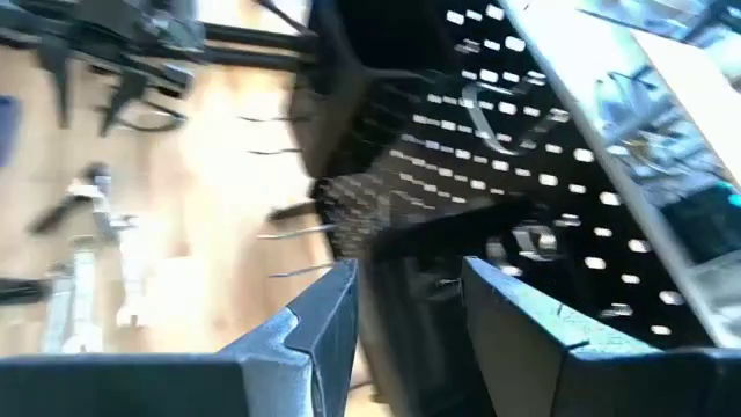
gripper-frame offset to the wrench at (132, 316) (centimetres; count left and up and forward as positive) ... [29.7, -21.1, 26.4]
